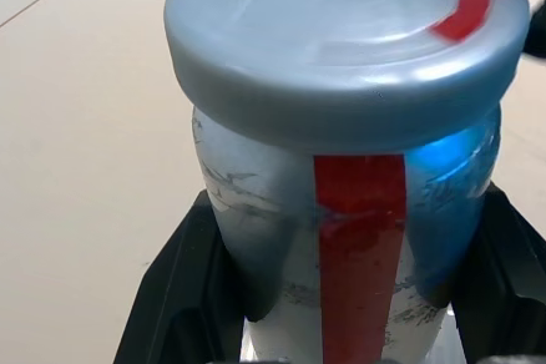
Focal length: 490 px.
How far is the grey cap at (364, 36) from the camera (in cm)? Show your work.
True span ≈ 5.3 cm
Opposite edges: (167, 36), (524, 36)
Span in pixels = 524 − 167 = 357 px
Distance from the camera = focal length × true span / span in pixels = 490 × 5.3 / 357 = 7.3 cm
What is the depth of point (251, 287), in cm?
10.4
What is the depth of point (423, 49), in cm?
6.7
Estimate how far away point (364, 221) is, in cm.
7.8
